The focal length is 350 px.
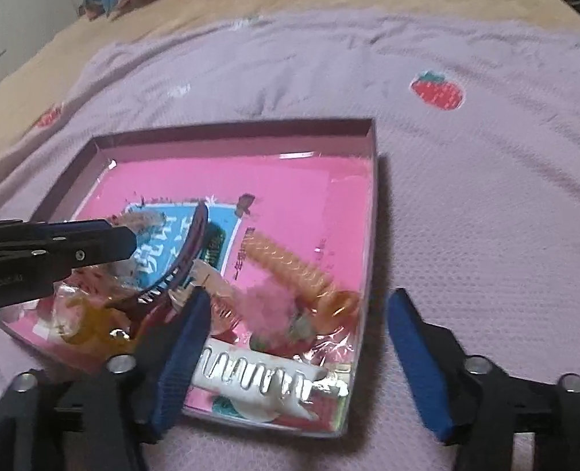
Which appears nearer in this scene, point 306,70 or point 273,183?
point 273,183

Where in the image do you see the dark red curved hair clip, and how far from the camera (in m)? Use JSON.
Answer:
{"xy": [182, 258], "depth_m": 0.231}

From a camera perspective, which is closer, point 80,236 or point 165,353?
point 165,353

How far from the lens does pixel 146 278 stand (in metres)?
0.250

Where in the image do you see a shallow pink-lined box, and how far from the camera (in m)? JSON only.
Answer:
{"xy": [373, 186], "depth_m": 0.229}

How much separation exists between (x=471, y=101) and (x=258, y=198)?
23.0cm

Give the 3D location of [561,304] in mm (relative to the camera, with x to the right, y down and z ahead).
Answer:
(169, 47, 170)

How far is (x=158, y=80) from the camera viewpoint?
17.71 inches

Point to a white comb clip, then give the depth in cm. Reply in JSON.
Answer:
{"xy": [261, 381], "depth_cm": 15.5}

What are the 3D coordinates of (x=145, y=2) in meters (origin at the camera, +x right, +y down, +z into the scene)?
(-0.553, -0.855, 1.024)

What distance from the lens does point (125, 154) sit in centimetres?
34.6

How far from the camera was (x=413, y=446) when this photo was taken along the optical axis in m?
0.152

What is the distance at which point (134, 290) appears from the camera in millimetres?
235

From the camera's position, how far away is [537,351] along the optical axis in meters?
0.159

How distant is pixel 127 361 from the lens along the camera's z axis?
0.078 metres

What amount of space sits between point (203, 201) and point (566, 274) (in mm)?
281

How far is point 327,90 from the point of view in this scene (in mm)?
350

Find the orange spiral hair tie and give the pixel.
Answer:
(296, 269)

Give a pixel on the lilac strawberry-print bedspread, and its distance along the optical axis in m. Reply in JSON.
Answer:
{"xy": [532, 203], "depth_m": 0.217}

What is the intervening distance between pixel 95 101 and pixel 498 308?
0.575 meters

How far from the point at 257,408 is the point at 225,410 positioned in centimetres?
4.3

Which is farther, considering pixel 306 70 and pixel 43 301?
pixel 306 70
